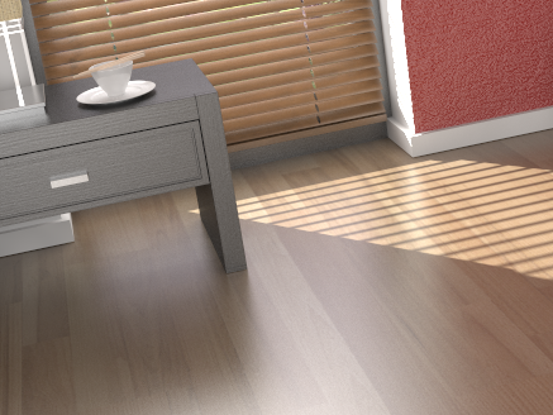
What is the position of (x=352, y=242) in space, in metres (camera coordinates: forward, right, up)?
(2.64, 0.18, -0.08)

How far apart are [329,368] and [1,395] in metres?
0.64

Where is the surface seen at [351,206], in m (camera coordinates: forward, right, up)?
(2.86, 0.19, 0.00)

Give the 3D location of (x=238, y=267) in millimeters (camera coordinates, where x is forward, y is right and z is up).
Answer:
(2573, -87, -137)

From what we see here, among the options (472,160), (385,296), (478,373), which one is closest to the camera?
(478,373)

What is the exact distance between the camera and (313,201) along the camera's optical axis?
294cm

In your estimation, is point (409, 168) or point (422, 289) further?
point (409, 168)

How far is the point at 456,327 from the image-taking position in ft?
7.10

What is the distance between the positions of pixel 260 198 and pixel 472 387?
1.19 metres

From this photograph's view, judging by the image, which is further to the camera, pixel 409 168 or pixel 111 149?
pixel 409 168

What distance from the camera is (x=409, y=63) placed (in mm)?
3086

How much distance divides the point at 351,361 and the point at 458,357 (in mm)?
199

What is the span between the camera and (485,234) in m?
2.57

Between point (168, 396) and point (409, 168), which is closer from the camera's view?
point (168, 396)

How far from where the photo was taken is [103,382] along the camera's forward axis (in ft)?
7.10

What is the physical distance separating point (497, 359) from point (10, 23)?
146cm

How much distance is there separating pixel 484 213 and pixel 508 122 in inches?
22.8

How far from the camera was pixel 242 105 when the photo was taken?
3223 millimetres

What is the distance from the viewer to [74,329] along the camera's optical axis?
7.91ft

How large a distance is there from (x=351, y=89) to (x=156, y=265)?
907mm

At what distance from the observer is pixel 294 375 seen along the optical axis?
6.83ft

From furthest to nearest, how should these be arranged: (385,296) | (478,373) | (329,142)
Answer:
(329,142) → (385,296) → (478,373)

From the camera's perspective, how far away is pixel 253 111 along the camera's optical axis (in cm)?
321
